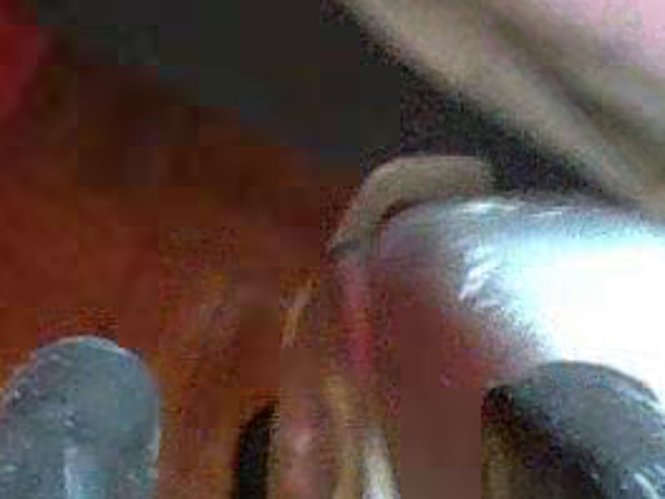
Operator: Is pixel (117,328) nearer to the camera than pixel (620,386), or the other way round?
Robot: pixel (620,386)
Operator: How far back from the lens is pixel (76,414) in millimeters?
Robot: 78mm
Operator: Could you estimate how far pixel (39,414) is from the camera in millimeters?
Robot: 77mm
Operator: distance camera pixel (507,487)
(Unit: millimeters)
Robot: 95mm
